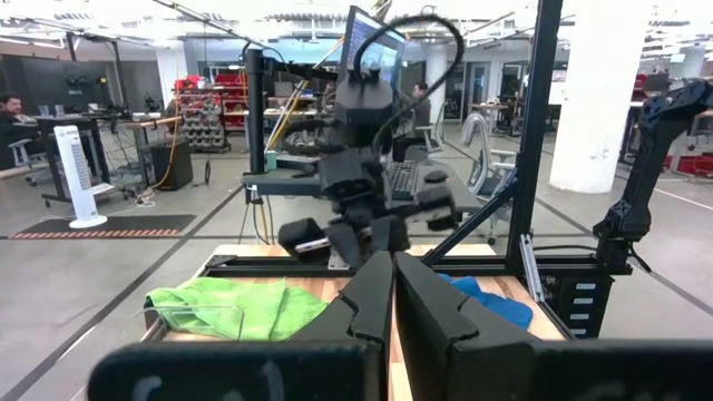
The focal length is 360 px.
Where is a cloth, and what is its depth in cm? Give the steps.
Location: (514, 307)
Endpoints: (443, 274), (531, 320)
Span in pixels = sqrt((531 - 443)^2 + (320 - 274)^2) = 99 px
Physical span: about 18.1 cm
Distance from the camera = focal length * physical span / span in pixels = 360 * 18.1 / 99 = 65.8 cm
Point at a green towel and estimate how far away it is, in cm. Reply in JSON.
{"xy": [275, 307], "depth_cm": 66.0}
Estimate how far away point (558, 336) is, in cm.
58.2
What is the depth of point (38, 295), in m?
2.134
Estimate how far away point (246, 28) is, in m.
4.138
